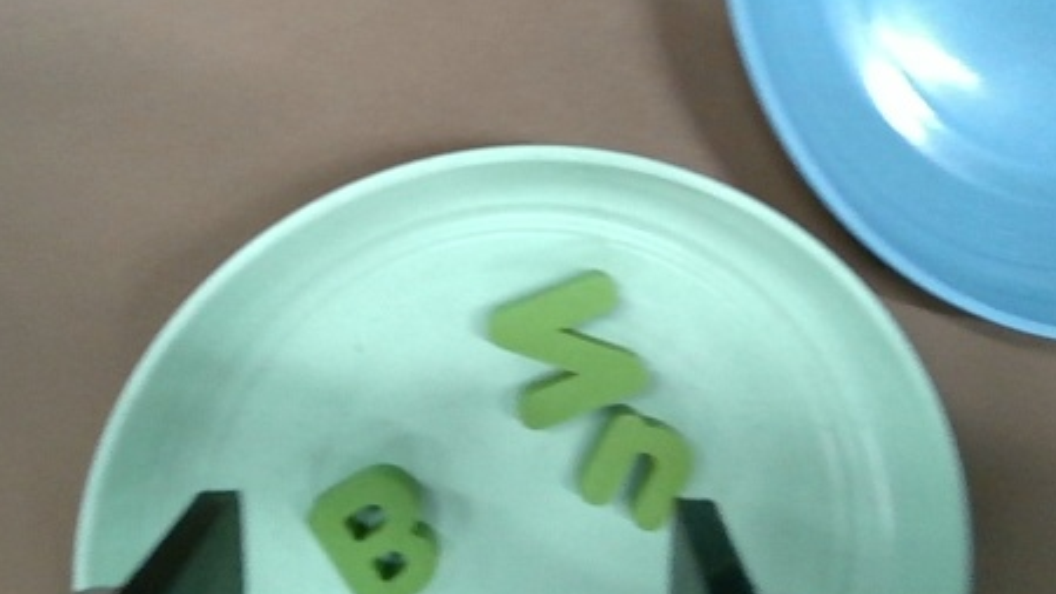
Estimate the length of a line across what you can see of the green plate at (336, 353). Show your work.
Real size ≈ 18.8 cm
Edges: (97, 455), (956, 455)
Size in the image = 956 − 97 = 859 px
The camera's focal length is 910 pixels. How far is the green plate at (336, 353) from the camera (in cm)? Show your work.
Distance from the camera = focal length × real size ÷ size in the image = 910 × 18.8 ÷ 859 = 19.9 cm
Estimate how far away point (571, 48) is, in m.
0.216
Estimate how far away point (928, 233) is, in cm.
20.9
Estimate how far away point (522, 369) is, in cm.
21.7
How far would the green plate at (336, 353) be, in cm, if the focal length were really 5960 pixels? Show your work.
Distance from the camera = focal length × real size ÷ size in the image = 5960 × 18.8 ÷ 859 = 130.4 cm
